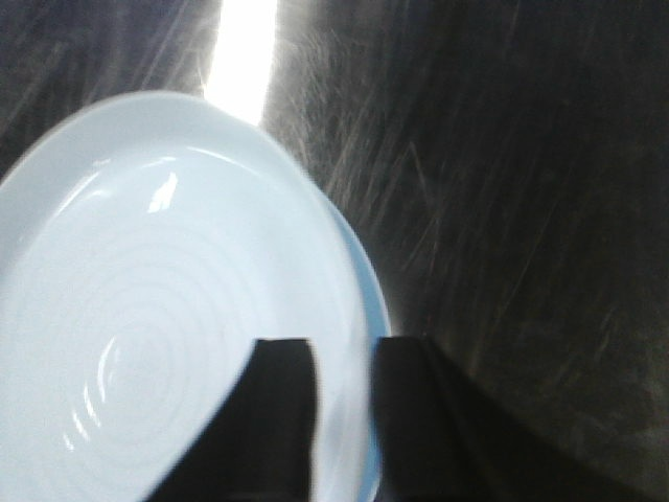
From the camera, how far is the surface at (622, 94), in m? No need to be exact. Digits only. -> 0.20
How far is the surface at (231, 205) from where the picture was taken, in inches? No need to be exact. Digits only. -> 7
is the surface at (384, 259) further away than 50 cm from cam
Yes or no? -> No.
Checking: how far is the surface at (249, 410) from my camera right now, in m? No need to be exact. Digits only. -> 0.08
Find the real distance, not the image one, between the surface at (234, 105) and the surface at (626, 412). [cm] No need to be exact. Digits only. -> 19
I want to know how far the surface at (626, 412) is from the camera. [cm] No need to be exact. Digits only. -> 17
